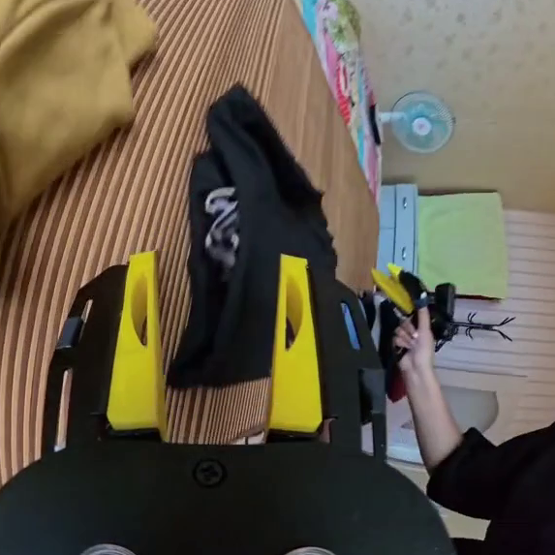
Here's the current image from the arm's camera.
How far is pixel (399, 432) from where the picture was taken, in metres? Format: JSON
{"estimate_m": 2.405}
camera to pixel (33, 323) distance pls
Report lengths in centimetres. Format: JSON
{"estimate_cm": 12.4}
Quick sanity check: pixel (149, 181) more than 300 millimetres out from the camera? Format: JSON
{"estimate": false}
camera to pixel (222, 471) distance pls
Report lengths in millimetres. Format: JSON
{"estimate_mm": 48}
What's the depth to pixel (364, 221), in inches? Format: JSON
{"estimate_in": 45.4}
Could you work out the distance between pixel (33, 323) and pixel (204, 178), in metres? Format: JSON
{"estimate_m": 0.186}
